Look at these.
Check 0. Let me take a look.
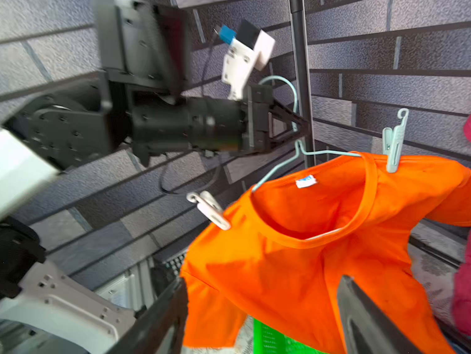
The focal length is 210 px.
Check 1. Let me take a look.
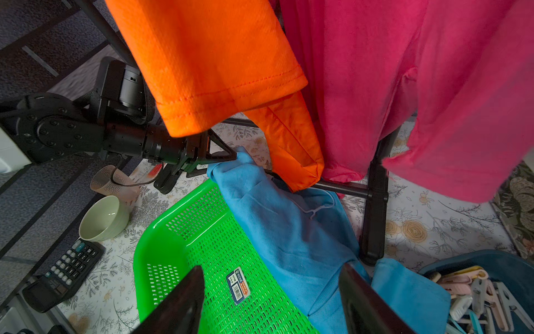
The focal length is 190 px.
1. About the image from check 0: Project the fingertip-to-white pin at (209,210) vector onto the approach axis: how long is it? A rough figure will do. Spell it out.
Seventeen centimetres
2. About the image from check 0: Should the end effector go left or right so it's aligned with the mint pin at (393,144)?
Right
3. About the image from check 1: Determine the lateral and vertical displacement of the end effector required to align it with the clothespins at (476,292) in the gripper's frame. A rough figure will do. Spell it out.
Right thirty centimetres, down eighteen centimetres
